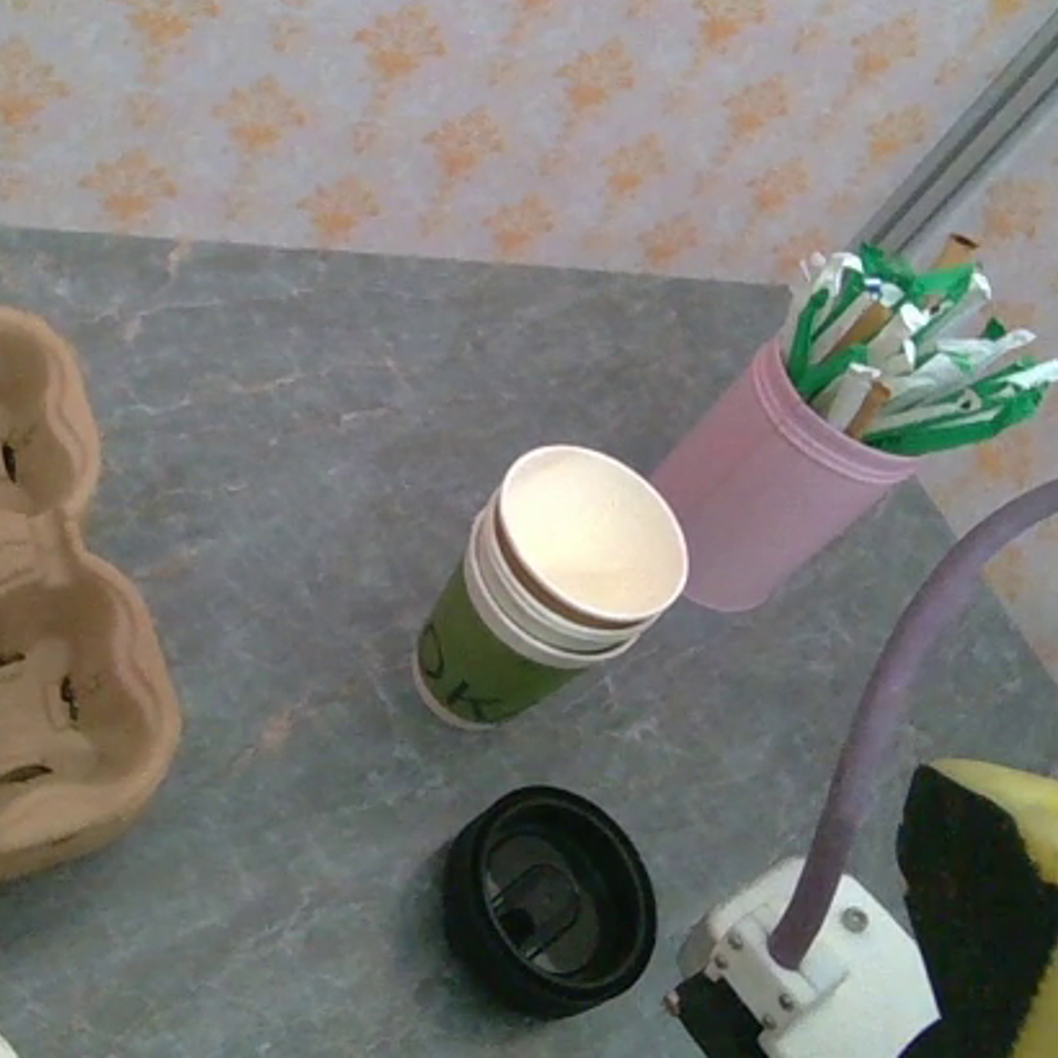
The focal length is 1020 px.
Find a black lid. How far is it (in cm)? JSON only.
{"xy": [548, 901], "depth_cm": 44.0}
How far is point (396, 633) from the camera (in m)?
0.537
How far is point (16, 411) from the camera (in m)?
0.436
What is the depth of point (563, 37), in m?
0.633
